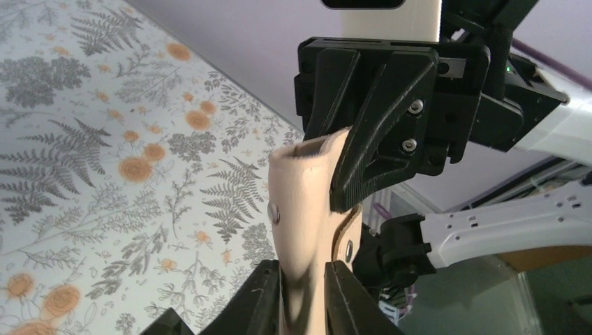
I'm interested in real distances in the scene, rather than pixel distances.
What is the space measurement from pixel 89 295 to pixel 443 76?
0.380 metres

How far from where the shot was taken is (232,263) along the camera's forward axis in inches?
16.38

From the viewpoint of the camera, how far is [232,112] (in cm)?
58.1

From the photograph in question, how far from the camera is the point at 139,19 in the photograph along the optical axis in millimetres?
584

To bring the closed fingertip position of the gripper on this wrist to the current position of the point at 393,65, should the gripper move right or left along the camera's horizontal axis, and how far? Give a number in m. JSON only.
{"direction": "right", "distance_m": 0.041}

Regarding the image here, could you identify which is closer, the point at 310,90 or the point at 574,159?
the point at 310,90

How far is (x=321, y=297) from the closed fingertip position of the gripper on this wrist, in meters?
0.011

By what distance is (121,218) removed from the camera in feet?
1.216

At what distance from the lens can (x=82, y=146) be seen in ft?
1.287

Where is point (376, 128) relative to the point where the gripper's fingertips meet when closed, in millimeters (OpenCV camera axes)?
(30, -50, 25)

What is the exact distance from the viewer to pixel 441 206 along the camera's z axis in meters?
0.778

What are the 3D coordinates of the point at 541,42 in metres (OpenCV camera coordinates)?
(0.408, -0.208, 0.499)

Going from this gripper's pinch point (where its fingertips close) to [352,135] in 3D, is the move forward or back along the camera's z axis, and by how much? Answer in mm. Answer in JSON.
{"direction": "forward", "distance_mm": 25}

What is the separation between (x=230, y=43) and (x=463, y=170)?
23.79 inches

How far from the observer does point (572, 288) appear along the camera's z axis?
2913 millimetres

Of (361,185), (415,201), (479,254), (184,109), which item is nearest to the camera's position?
(361,185)

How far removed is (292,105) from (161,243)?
0.436 metres

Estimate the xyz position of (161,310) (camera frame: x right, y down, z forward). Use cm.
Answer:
(-15.5, 16.4, 34.1)

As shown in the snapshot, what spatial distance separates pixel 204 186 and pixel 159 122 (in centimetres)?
12.9

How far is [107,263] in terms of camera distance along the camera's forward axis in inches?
13.30

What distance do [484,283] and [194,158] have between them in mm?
723

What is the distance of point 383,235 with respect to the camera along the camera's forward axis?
0.458 metres

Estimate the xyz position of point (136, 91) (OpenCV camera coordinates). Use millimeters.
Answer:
(-261, -122, 487)

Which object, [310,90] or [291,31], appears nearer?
[310,90]

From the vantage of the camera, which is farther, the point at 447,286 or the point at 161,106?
the point at 447,286

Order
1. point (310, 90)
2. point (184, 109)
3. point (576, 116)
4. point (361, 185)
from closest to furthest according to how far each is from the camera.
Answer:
point (361, 185) → point (310, 90) → point (576, 116) → point (184, 109)

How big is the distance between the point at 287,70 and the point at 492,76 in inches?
20.23
